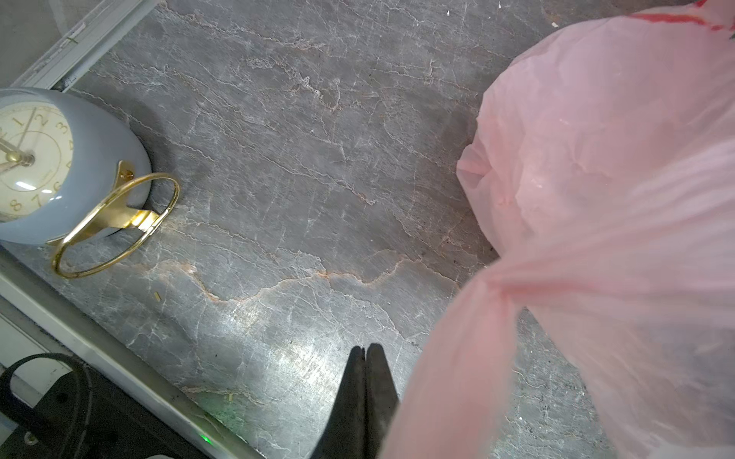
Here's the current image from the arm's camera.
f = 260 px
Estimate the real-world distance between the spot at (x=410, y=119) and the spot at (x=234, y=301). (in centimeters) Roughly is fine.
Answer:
Roughly 20 centimeters.
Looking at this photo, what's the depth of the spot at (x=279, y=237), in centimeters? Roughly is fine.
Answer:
Roughly 20 centimeters.
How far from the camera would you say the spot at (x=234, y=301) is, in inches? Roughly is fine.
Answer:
Roughly 8 inches.
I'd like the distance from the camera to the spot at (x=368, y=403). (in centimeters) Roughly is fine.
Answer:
Roughly 7 centimeters.
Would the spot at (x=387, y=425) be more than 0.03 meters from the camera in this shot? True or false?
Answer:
True.
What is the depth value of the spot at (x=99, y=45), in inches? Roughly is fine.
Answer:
Roughly 8 inches.
